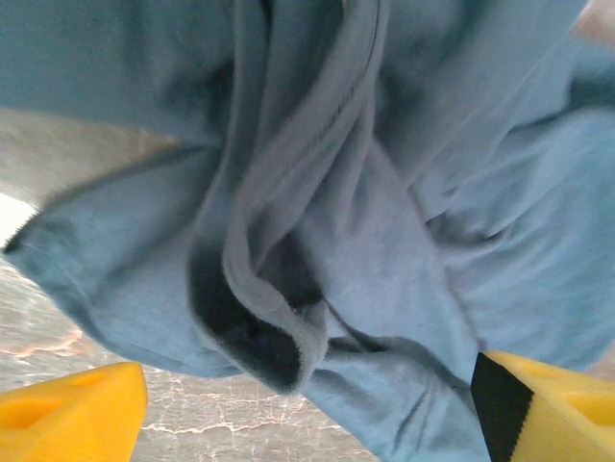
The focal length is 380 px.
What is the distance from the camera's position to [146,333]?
0.15 meters

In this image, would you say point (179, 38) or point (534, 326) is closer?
point (179, 38)

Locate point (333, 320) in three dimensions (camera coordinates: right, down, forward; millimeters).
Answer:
(14, 40, 173)

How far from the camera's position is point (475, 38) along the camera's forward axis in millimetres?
139

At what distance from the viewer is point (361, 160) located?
0.465 feet

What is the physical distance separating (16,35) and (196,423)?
0.582 feet

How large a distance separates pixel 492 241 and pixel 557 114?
0.202 feet

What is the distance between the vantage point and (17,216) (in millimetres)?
131

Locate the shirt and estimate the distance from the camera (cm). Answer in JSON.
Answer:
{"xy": [384, 192], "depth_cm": 15.2}

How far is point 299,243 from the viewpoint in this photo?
0.15 m

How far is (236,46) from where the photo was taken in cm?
12.7

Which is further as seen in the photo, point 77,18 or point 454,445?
point 454,445

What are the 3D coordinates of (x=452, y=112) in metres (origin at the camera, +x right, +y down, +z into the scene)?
(0.058, -0.047, 0.146)

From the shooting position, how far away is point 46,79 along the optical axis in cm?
11.9

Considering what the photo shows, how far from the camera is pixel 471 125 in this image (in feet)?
0.50

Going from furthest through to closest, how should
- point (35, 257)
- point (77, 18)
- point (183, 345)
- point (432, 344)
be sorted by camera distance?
point (432, 344) → point (183, 345) → point (35, 257) → point (77, 18)

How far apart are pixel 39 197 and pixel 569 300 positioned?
0.26 m

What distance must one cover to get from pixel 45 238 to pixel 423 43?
0.16m
